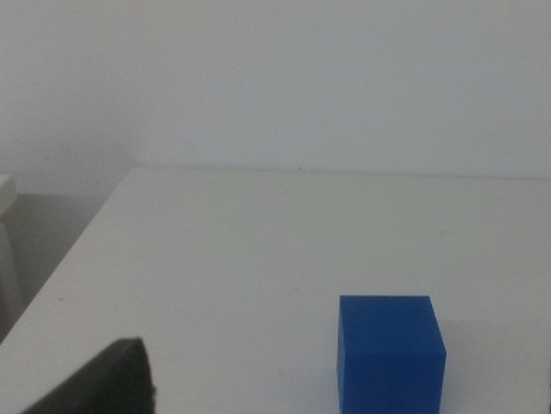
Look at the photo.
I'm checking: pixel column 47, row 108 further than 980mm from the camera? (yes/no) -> no
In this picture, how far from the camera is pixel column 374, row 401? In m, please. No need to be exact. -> roughly 0.33m
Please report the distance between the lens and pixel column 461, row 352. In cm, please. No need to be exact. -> roughly 40cm
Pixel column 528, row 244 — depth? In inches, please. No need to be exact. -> roughly 20in
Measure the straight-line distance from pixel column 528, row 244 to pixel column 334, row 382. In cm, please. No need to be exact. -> roughly 23cm
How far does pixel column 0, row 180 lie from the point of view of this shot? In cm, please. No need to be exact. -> roughly 65cm
